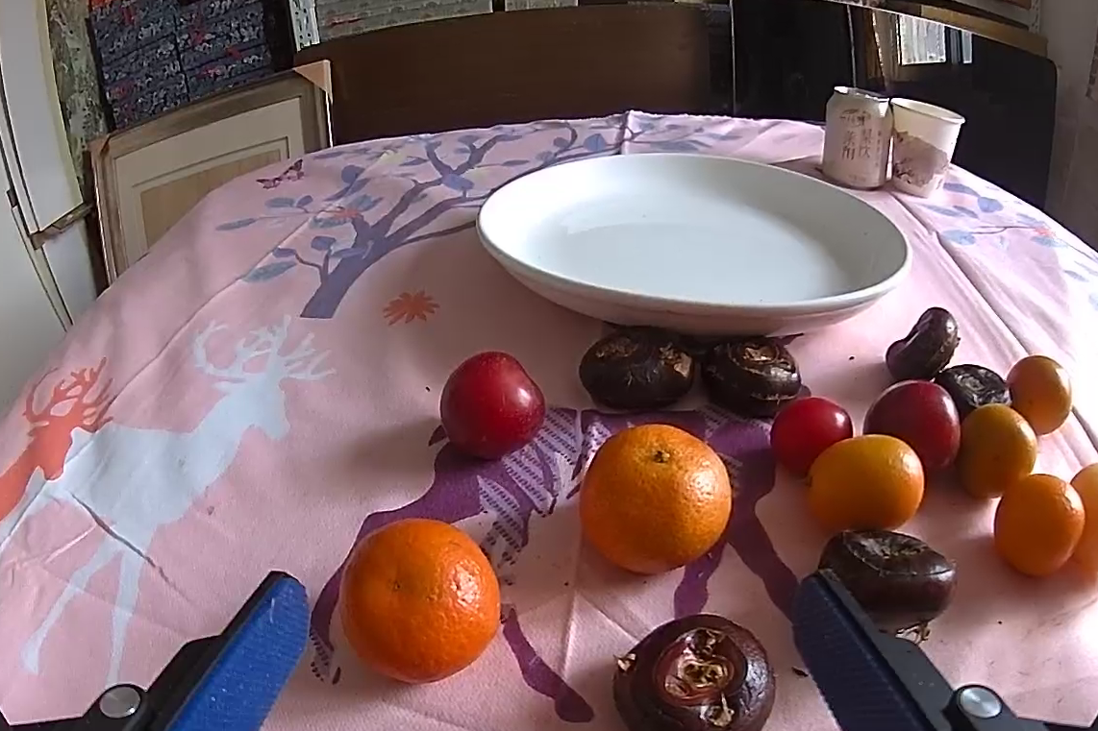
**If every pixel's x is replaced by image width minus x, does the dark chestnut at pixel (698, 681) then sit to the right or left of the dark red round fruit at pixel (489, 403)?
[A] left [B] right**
[A] left

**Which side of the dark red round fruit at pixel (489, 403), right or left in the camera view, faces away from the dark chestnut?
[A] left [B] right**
[A] left

